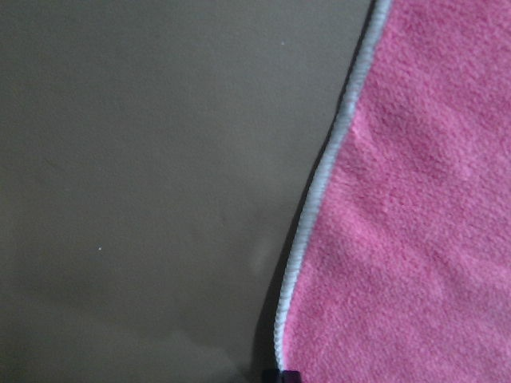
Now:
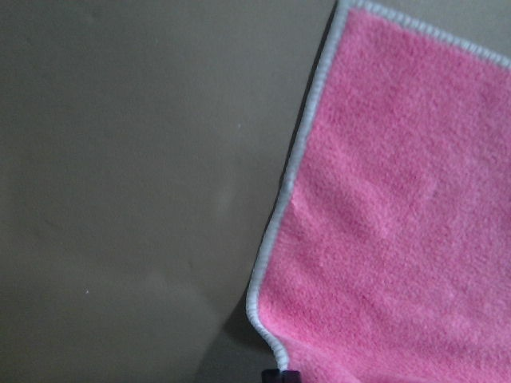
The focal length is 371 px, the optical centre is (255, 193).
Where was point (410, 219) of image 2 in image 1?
[500, 158]
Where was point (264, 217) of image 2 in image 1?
[317, 149]
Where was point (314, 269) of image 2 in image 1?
[376, 216]
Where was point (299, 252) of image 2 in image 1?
[359, 194]
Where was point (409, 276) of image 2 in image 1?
[494, 230]
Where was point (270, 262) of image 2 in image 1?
[322, 207]
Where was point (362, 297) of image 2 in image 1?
[434, 253]
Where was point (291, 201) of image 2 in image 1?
[352, 128]
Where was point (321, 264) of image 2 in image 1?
[385, 210]
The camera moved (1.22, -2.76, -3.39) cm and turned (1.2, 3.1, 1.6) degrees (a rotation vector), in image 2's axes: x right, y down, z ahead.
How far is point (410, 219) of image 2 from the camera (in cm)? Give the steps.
Match in image 1: (500, 158)
Lens distortion: small
With the camera's turn undone = (500, 158) rotated by (-1.2, -3.1, -1.6) degrees = (471, 161)
Disparity in x = 471 − 410 = 61 px
Pixels from centre = 471 − 255 = 216 px
Depth = (focal length × move right − pixels from centre × move ahead) / disparity = (371 × 1.22 − 216 × (-3.39)) / 61 = (452.62 − (-732.24)) / 61 = 1184.86 / 61 = 19.4 cm
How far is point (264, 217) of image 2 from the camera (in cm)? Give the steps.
Match in image 1: (317, 149)
Lens distortion: small
With the camera's turn undone = (317, 149) rotated by (-1.2, -3.1, -1.6) degrees = (295, 156)
Disparity in y = 156 − 217 = -61 px
Pixels from centre = 156 − 193 = -37 px
Depth = (focal length × move down − pixels from centre × move ahead) / disparity = (371 × (-2.76) − (-37) × (-3.39)) / (-61) = (-1023.96 − 125.43) / (-61) = -1149.39 / (-61) = 18.8 cm
